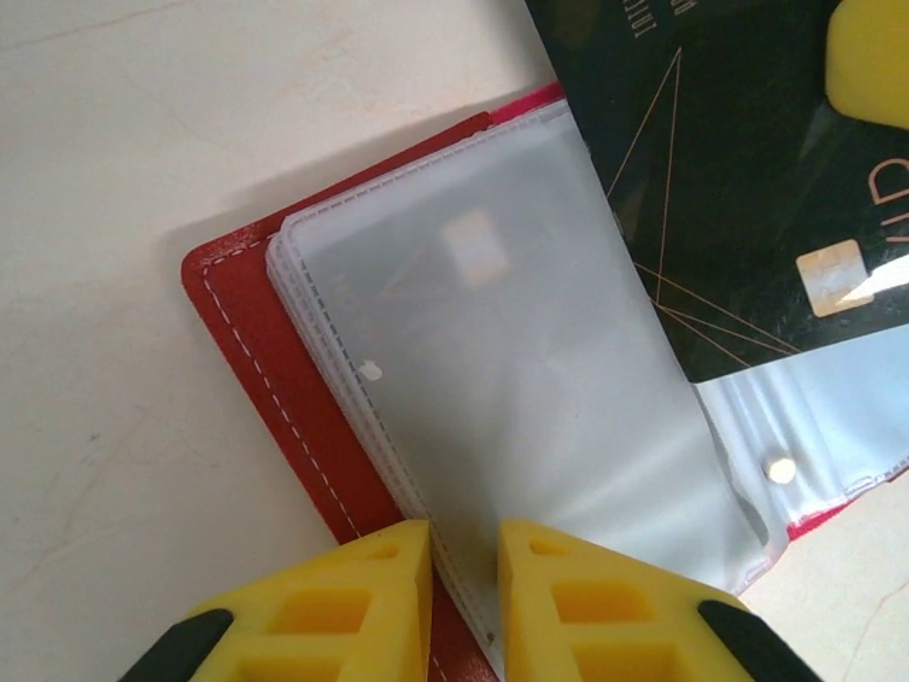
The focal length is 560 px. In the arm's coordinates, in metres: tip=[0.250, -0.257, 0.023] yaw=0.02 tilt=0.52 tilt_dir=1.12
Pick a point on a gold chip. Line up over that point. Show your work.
Gold chip: at (833, 277)
Spot straight below the gripper: (460, 542)
Offset right in the picture ≈ 0.055 m
Offset up in the picture ≈ 0.043 m
Picture right, in the arm's axes = (cos(yaw), sin(yaw)) = (cos(0.02), sin(0.02)) = (1.000, 0.020)
Picture up, in the arm's axes = (-sin(yaw), cos(yaw)) = (-0.020, 1.000)
Move = offset right × picture right + offset up × picture up = 0.055 × (1.000, 0.020) + 0.043 × (-0.020, 1.000) = (0.054, 0.044) m
Goal = tip + move = (0.250, -0.257) + (0.054, 0.044) = (0.304, -0.213) m
Distance to move = √(0.054² + 0.044²) = 0.070 m
Lined up before the move (within 0.02 m)? 0.070 ≥ 0.02, so no
